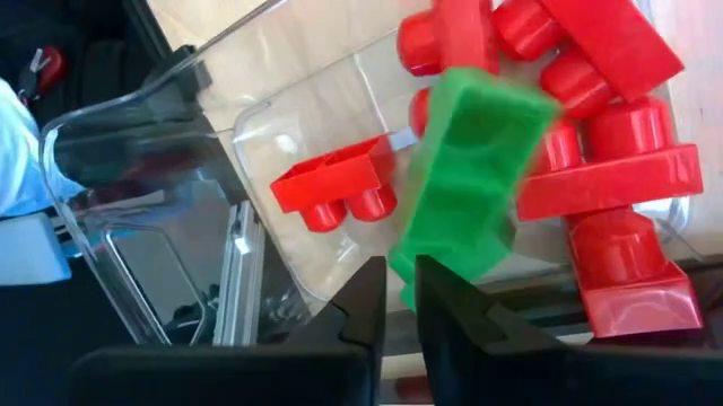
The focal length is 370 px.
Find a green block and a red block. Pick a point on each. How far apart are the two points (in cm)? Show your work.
Green block: pixel (493, 116), depth ≈ 12.4 cm
Red block: pixel (340, 181), depth ≈ 18.8 cm
Difference across the image ≈ 5.9 cm
Depth difference = 18.8 - 12.4 = 6.4 cm
Straight-line distance = √(difference across the image² + depth difference²) = √(5.9² + 6.4²) = 8.7 cm
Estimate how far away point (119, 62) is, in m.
0.51
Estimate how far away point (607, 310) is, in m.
0.13
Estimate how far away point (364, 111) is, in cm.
20.7
